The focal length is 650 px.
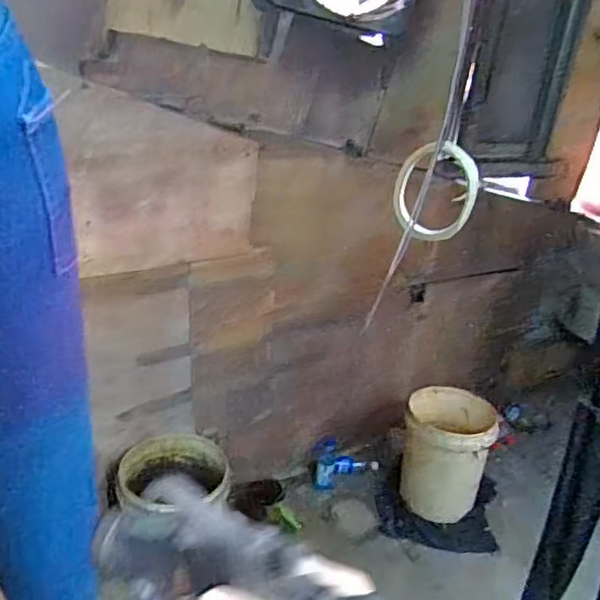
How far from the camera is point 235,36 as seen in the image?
1649 mm

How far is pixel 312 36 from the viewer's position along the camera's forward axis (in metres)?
1.726

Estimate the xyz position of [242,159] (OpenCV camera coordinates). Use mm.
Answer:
(-161, -393, 1795)

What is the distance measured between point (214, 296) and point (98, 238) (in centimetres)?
40.6

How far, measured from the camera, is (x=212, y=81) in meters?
1.664

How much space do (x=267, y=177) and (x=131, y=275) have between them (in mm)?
477

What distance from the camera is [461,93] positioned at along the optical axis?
6.714ft

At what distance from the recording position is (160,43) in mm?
1567

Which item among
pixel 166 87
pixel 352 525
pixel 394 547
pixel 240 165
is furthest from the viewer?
pixel 352 525

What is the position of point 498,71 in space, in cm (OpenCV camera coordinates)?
(70.1, -80.8, 227.4)

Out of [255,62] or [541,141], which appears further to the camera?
[541,141]

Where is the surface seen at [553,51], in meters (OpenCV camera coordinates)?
(0.918, -0.901, 2.331)

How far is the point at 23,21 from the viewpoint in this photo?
4.450ft

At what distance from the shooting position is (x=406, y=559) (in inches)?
81.68

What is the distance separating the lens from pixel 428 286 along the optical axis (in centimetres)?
243.8

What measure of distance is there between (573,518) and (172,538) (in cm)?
109.5

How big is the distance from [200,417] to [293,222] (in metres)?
0.683

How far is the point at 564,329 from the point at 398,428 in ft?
2.726

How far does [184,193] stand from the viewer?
1.738m

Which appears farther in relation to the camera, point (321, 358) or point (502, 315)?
point (502, 315)

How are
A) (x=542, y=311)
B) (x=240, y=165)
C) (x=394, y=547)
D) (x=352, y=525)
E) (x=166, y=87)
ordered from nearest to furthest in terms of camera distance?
(x=166, y=87) < (x=240, y=165) < (x=394, y=547) < (x=352, y=525) < (x=542, y=311)

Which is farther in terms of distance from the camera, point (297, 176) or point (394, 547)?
point (394, 547)

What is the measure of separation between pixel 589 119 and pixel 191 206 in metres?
1.643
